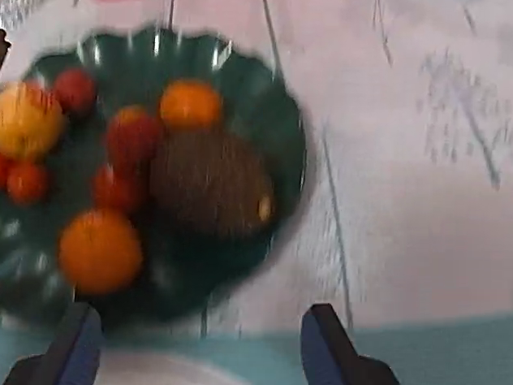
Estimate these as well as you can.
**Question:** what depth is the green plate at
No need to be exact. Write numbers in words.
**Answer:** Twelve inches

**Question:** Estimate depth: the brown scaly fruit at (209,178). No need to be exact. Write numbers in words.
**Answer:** Ten inches

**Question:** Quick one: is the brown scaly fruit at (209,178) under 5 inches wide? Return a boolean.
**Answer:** True

